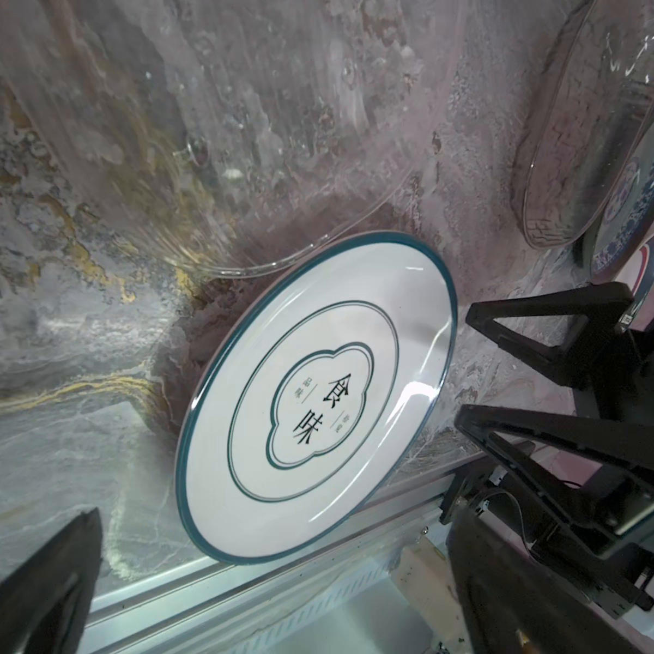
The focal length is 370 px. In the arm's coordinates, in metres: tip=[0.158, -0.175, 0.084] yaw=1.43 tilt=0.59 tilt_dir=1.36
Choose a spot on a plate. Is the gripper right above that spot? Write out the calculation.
Plate: at (313, 400)
Where the gripper would land: (194, 405)
Gap right in the image ≈ 0.067 m
Gap up in the image ≈ -0.037 m
Image right, in the arm's axes = (cos(yaw), sin(yaw)) = (cos(1.43), sin(1.43)) = (0.140, 0.990)
Image up, in the arm's axes = (-sin(yaw), cos(yaw)) = (-0.990, 0.140)
Move = gap right × image right + gap up × image up = 0.067 × (0.140, 0.990) + (-0.037) × (-0.990, 0.140) = (0.046, 0.061) m
Goal = tip + move = (0.158, -0.175) + (0.046, 0.061) = (0.204, -0.114) m
Length of the move = √(0.046² + 0.061²) = 0.076 m
Lined up (within 0.02 m)? 0.076 ≥ 0.02, so no
